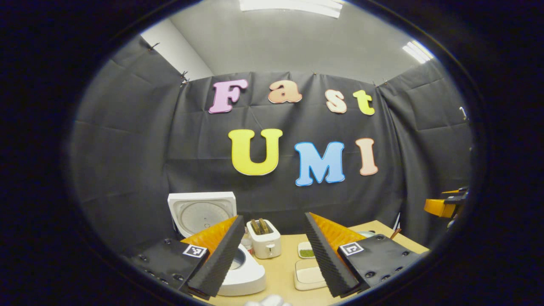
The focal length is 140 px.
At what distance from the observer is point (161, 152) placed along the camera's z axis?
2.512 ft

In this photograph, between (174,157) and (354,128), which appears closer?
(174,157)

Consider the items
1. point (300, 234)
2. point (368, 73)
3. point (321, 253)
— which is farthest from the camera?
point (368, 73)

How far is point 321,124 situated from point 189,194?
961mm

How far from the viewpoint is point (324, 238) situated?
85mm

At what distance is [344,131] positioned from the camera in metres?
0.942

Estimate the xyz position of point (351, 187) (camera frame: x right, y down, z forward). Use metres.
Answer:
(0.597, 0.280, 0.872)

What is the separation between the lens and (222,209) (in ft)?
1.519

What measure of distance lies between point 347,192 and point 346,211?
0.181 m

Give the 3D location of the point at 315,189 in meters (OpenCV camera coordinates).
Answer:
(0.305, 0.271, 0.882)

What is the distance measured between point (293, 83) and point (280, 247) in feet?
4.291

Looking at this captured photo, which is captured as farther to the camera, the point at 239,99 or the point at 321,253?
the point at 239,99

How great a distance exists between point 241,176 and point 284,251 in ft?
2.012

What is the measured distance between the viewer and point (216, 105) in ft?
3.149

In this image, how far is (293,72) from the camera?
1037 mm

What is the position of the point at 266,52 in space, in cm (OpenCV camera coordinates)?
(-9.8, -212.6, 178.6)

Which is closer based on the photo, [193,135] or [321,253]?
[321,253]

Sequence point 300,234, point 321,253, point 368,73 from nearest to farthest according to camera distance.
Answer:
point 321,253
point 300,234
point 368,73

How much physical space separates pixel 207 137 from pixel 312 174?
811 mm

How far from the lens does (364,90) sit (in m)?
1.003

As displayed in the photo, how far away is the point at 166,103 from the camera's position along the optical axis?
2.583ft

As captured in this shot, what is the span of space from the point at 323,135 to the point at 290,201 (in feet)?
1.918

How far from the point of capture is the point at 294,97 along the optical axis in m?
0.979
